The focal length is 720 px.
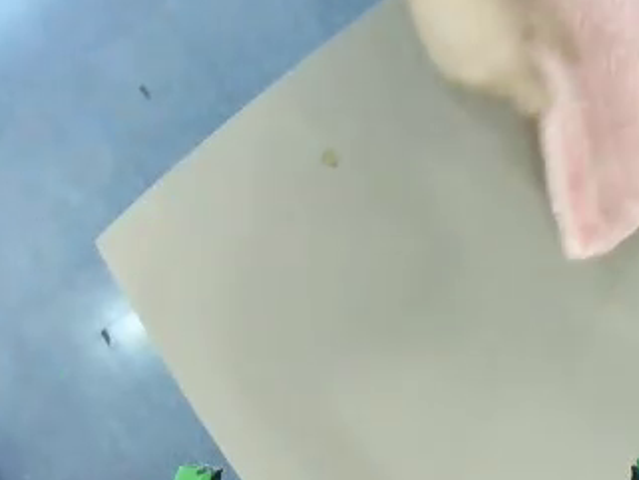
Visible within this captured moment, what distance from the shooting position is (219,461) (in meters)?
1.633

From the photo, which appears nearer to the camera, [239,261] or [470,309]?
[470,309]

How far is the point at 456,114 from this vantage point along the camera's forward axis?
2.172 ft

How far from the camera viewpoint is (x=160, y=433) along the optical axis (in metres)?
1.701

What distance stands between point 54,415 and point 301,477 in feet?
4.419

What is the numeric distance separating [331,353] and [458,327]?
122 millimetres

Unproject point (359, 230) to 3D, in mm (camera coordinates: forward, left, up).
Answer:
(676, -37, 9)

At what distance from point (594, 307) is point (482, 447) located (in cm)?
16.1

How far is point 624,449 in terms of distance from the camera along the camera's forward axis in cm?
57.9

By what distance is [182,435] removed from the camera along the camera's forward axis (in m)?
1.683

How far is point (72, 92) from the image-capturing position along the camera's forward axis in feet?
6.172

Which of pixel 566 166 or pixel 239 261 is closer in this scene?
pixel 566 166

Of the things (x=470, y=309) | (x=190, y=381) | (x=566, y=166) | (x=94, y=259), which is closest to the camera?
(x=566, y=166)

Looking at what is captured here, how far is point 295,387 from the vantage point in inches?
26.63

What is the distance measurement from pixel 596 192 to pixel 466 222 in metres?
0.122

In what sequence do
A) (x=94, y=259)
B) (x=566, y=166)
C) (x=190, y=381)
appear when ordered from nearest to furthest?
(x=566, y=166)
(x=190, y=381)
(x=94, y=259)

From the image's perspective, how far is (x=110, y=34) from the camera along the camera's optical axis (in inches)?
73.53

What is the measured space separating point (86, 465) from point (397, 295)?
1.401 m

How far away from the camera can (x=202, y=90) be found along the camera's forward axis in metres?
1.754

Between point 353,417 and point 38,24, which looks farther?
point 38,24

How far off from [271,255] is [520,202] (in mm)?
242

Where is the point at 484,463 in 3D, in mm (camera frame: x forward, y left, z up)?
(615, -146, -201)

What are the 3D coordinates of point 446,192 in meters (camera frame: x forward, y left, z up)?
(0.656, -0.116, 0.044)
